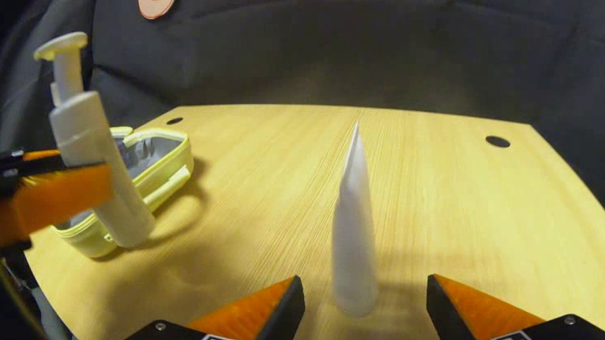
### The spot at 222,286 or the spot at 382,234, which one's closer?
the spot at 222,286

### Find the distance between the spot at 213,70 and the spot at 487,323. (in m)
approx. 0.784 meters

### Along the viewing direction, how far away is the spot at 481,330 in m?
approx. 0.069 meters

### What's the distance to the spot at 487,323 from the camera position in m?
approx. 0.073 meters

